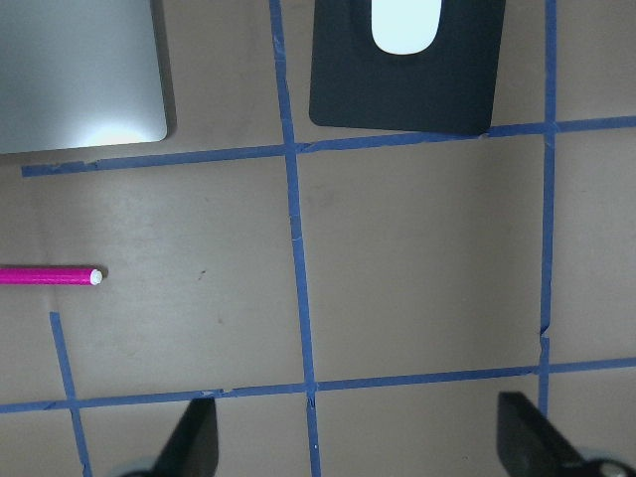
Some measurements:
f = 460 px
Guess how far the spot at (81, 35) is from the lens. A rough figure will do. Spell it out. thirty-nine centimetres
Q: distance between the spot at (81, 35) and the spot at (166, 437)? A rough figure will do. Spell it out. thirty-nine centimetres
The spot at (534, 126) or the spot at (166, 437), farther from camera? the spot at (166, 437)
